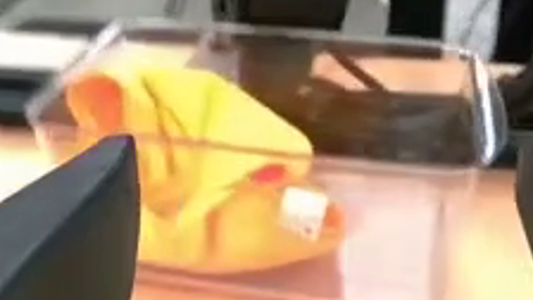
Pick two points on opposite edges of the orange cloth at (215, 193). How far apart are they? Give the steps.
Real size ≈ 13.0 cm
Edge pixels: (159, 67), (249, 269)
Size in pixels = √((249 − 159)² + (269 − 67)²) = 221 px
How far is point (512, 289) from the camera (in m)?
0.430
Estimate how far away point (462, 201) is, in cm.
37.2
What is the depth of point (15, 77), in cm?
64.0
